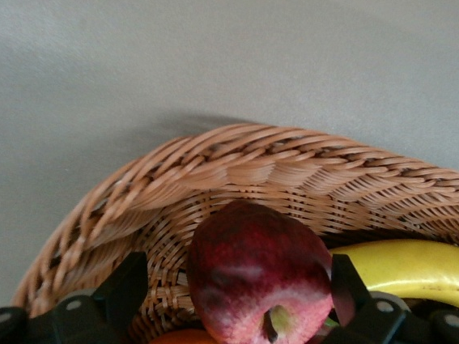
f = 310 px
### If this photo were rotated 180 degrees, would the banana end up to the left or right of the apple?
left

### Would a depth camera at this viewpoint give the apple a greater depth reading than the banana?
no

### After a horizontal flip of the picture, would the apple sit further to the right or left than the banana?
right

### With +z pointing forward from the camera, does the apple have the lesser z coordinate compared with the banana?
yes

